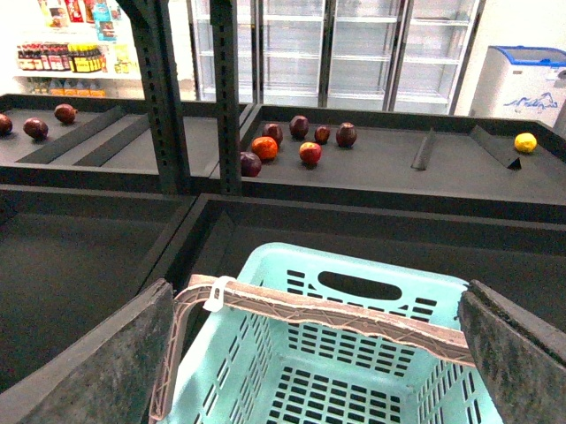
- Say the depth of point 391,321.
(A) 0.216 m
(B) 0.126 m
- A
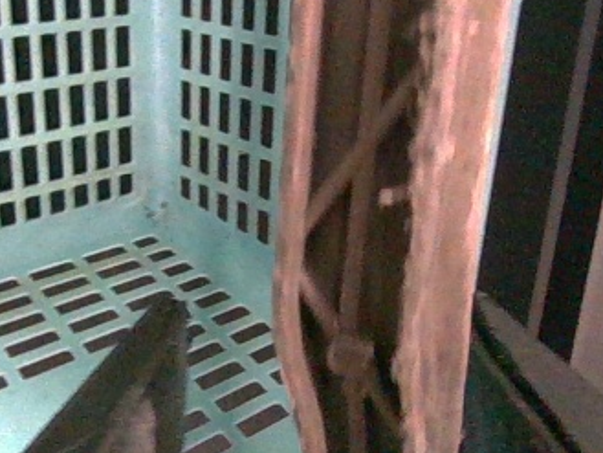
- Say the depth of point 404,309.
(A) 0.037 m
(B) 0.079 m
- B
